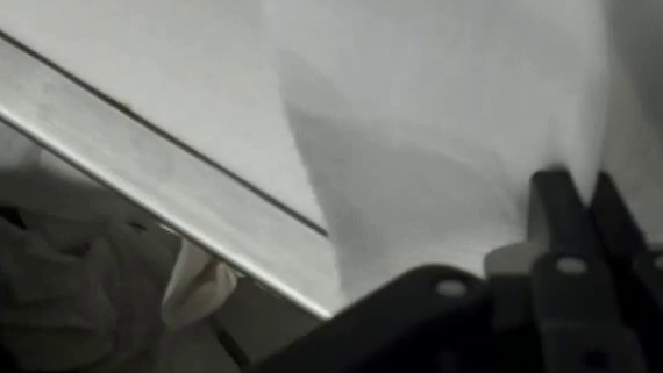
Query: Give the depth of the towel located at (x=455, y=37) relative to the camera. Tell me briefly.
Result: Roughly 16.6 centimeters.
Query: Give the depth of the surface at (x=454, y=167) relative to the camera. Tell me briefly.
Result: Roughly 17.1 centimeters.
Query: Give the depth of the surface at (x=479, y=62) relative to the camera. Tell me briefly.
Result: Roughly 16.4 centimeters.
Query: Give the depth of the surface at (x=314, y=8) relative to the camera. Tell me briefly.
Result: Roughly 17.6 centimeters.
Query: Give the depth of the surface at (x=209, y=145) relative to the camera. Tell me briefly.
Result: Roughly 19.7 centimeters.
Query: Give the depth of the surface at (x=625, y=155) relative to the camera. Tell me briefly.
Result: Roughly 16.2 centimeters.
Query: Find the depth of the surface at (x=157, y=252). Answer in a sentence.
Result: The surface at (x=157, y=252) sits about 46.3 centimeters away.
